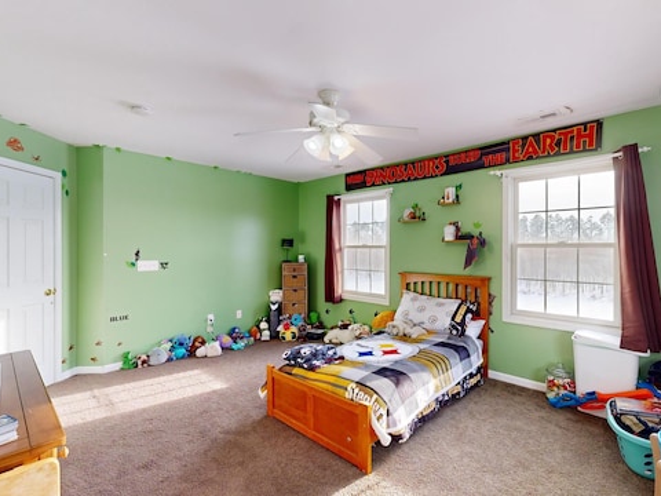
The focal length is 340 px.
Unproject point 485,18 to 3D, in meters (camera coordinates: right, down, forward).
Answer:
(0.77, -1.13, 1.64)

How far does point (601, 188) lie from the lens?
2.88m

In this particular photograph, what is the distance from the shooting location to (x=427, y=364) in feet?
8.64

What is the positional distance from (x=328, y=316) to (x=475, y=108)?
364cm

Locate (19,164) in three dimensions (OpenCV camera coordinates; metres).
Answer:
(-2.84, -0.77, 3.36)

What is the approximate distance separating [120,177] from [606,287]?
5035 mm

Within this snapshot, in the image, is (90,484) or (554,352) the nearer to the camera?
(90,484)

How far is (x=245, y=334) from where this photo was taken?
5.06 meters

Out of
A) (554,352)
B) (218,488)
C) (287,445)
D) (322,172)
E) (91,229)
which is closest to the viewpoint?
(218,488)

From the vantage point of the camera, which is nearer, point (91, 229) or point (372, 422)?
point (372, 422)

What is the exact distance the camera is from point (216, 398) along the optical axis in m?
3.18

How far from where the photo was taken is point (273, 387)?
9.19ft

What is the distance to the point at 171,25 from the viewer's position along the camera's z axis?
1.80 m

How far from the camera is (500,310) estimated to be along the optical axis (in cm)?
342

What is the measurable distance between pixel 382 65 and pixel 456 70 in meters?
0.49

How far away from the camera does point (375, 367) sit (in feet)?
8.33

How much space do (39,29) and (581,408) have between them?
4.37 m

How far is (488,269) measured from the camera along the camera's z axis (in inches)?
139

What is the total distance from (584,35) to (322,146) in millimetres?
1614

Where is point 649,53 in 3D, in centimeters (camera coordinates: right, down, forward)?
(183, -111, 184)

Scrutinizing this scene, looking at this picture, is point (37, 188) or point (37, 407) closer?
point (37, 407)

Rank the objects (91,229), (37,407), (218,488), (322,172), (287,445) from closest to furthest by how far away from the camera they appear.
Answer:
(37,407) → (218,488) → (287,445) → (91,229) → (322,172)

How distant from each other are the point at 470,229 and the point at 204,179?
11.3ft
